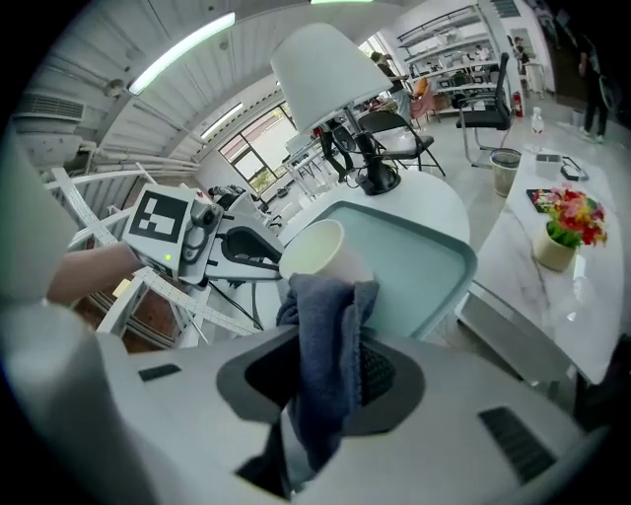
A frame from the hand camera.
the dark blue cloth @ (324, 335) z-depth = 0.08 meters.
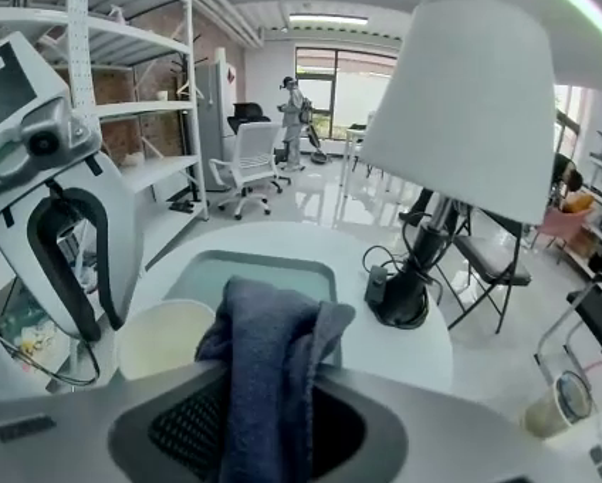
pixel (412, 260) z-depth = 0.28 meters.
